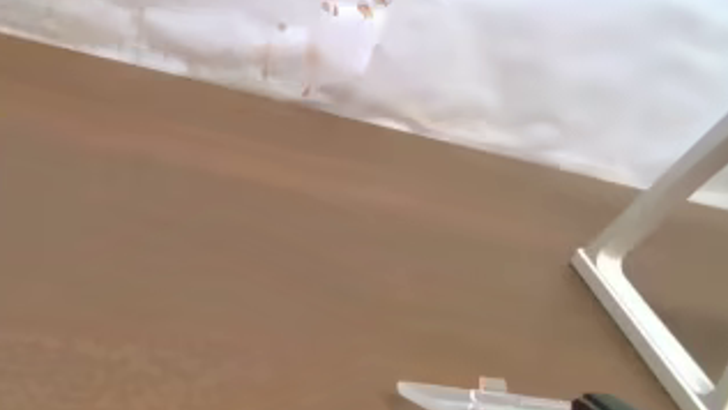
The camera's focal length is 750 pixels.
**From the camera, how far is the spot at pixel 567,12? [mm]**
Somewhere near 690mm.

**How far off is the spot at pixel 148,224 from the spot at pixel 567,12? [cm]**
Just about 44.1cm.

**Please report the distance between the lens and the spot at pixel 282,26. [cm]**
Roughly 61.5cm.

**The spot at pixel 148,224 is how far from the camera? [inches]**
Around 16.4in.

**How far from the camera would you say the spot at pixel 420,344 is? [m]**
Approximately 0.437m.

